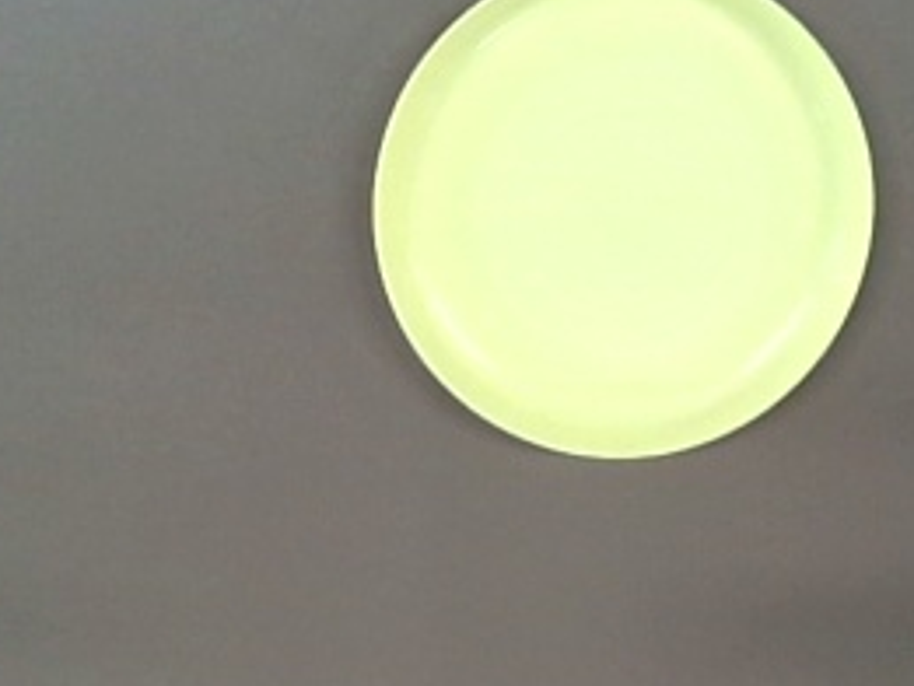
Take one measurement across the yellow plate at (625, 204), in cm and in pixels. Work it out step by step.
Real size ≈ 18.5 cm
Opposite edges: (372, 206), (873, 206)
Apparent size = 873 − 372 = 501 px
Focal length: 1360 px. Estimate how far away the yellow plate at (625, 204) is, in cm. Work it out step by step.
Distance from the camera = focal length × real size ÷ apparent size = 1360 × 18.5 ÷ 501 = 50.2 cm
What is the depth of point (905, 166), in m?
0.506
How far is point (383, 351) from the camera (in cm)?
53.4
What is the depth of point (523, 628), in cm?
56.5
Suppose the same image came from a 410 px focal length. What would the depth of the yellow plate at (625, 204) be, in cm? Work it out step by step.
Distance from the camera = focal length × real size ÷ apparent size = 410 × 18.5 ÷ 501 = 15.1 cm
